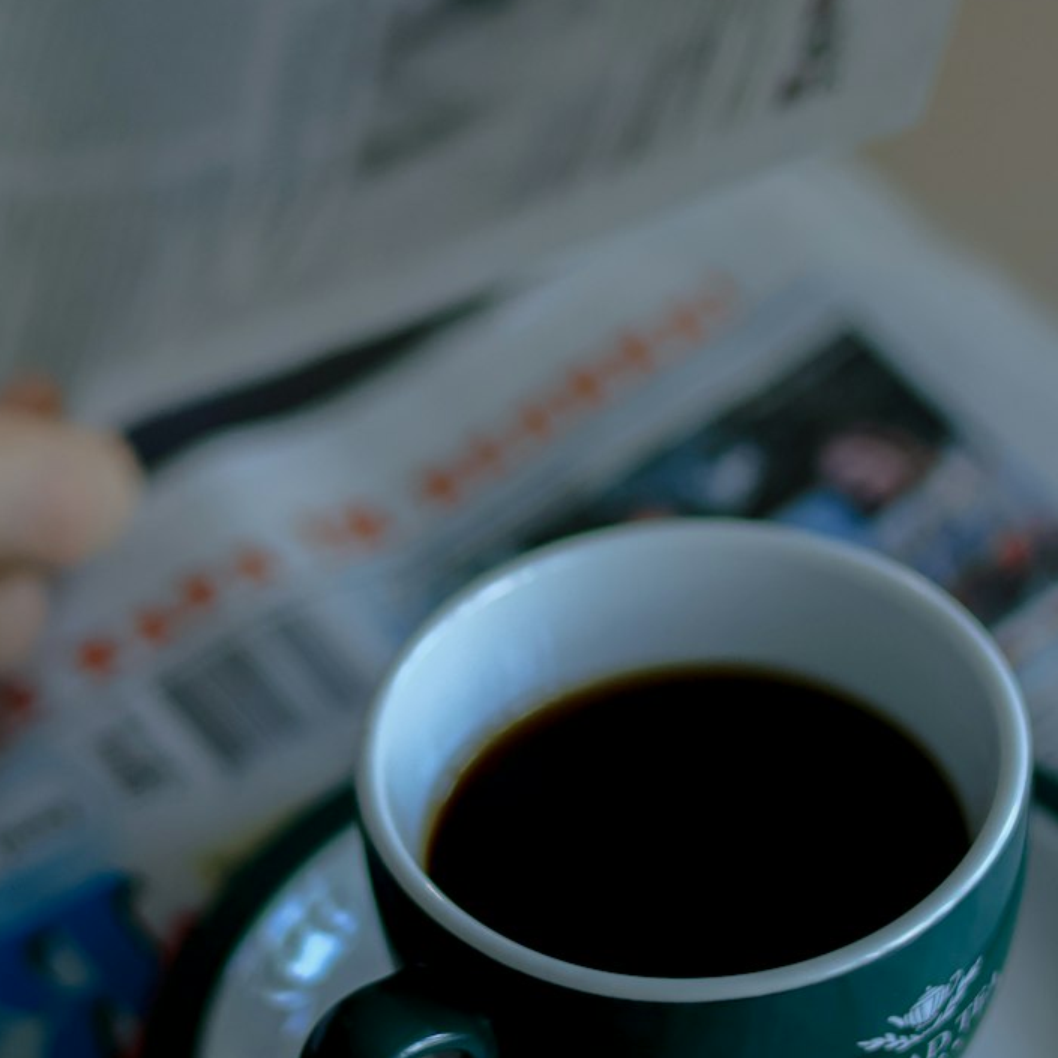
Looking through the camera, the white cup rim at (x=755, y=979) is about 15.0 inches away.
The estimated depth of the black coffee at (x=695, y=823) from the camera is 17.1 inches.
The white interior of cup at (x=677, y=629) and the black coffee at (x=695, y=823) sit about 1.4 inches from each other.
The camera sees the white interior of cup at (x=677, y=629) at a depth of 18.1 inches.
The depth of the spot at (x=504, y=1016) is 15.5 inches.
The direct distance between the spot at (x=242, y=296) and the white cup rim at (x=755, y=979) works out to 10.8 inches.
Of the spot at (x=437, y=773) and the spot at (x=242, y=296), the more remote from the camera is the spot at (x=242, y=296).
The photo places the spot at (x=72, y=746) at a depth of 21.1 inches.
